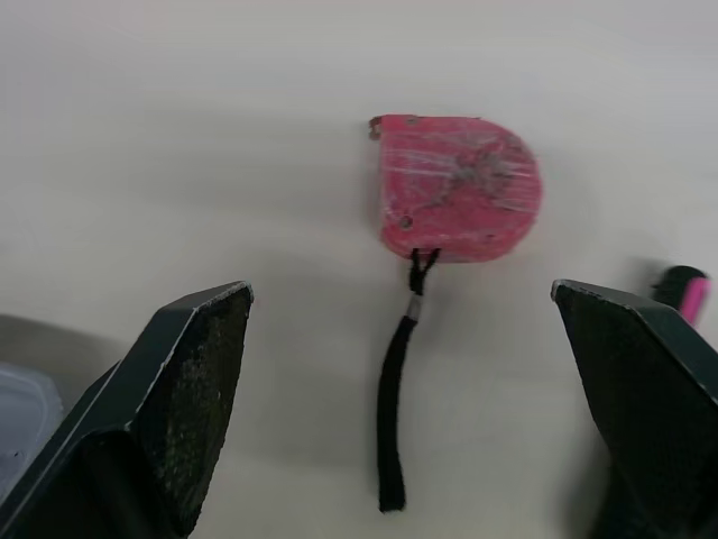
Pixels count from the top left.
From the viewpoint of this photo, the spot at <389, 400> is 4.9 inches away.
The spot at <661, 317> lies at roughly 2.8 inches from the camera.
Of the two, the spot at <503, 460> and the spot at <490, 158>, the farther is the spot at <490, 158>.
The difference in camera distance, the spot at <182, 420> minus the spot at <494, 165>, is -3.6 inches.
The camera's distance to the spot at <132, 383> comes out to 2.3 inches.
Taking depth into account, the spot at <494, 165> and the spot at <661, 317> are 3.8 inches apart.
